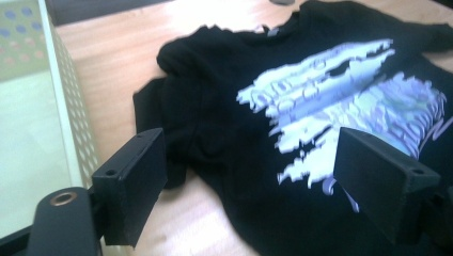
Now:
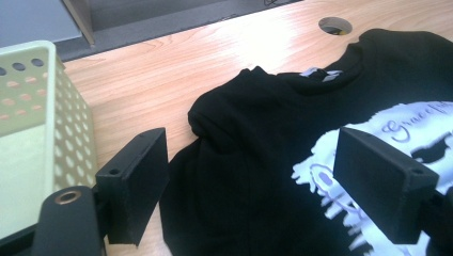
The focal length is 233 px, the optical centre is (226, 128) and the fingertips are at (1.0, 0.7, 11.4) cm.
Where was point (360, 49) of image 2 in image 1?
[298, 14]
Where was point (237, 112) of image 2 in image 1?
[196, 54]
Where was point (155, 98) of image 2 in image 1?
[131, 53]
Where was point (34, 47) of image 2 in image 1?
out of view
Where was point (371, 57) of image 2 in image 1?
[306, 19]
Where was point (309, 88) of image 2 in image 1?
[256, 40]
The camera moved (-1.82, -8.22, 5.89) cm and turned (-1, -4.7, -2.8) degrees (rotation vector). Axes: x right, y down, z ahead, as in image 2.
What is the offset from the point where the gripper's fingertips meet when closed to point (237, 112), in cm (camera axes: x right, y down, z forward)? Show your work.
Match in image 1: (196, 54)
Lens distortion: small
Corrected for the turn = (196, 54) rotated by (1, 4.7, 2.8) degrees = (219, 49)
Parallax in y = 49 - 112 = -63 px
Pixels from centre = 49 - 128 = -79 px
Depth = (focal length * move down - pixels from centre * move ahead) / parallax = (233 * (-8.22) - (-79) * 5.89) / (-63) = (-1915.26 - (-465.31)) / (-63) = -1449.95 / (-63) = 23.0 cm
Right of the camera = (x - centre x) * depth / focal length = (237 - 226) * 23.0 / 233 = 1.1 cm
Down from the camera = (y - centre y) * depth / focal length = (112 - 128) * 23.0 / 233 = -1.6 cm
From the fingertips = (right, down, depth) - fingertips = (1.1, -1.6, 23.0) - (1.0, 0.7, 11.4) = (0.1, -2.3, 11.6) cm
If I closed now, would that point be between the fingertips? no
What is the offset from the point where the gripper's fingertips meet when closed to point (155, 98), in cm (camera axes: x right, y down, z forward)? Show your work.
Match in image 1: (131, 53)
Lens distortion: small
Corrected for the turn = (131, 53) rotated by (1, 4.7, 2.8) degrees = (156, 47)
Parallax in y = 47 - 98 = -51 px
Pixels from centre = 47 - 128 = -81 px
Depth = (focal length * move down - pixels from centre * move ahead) / parallax = (233 * (-8.22) - (-81) * 5.89) / (-51) = (-1915.26 - (-477.09)) / (-51) = -1438.17 / (-51) = 28.2 cm
Right of the camera = (x - centre x) * depth / focal length = (155 - 226) * 28.2 / 233 = -8.6 cm
Down from the camera = (y - centre y) * depth / focal length = (98 - 128) * 28.2 / 233 = -3.6 cm
From the fingertips = (right, down, depth) - fingertips = (-8.6, -3.6, 28.2) - (1.0, 0.7, 11.4) = (-9.6, -4.3, 16.8) cm
If I closed now, would that point be between the fingertips? no
